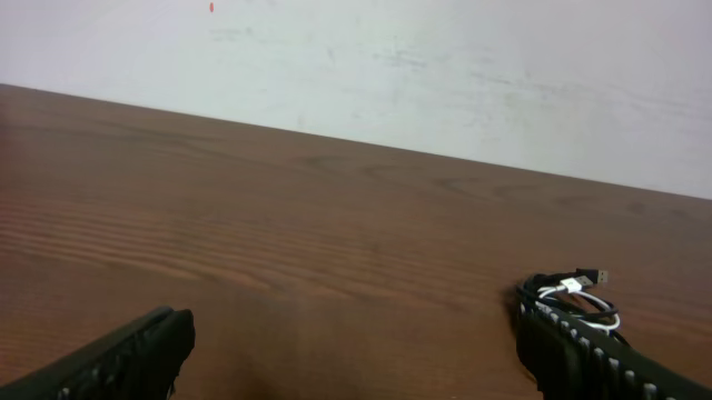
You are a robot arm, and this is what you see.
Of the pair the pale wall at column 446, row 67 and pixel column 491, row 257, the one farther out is the pale wall at column 446, row 67.
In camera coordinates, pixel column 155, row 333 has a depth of 8.3 centimeters.
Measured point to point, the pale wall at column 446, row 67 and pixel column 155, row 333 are 54.4 centimeters apart.
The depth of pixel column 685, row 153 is 61.5 centimeters.
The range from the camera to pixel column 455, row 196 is 51.2 centimeters.
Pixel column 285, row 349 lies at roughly 26.9 centimeters from the camera.
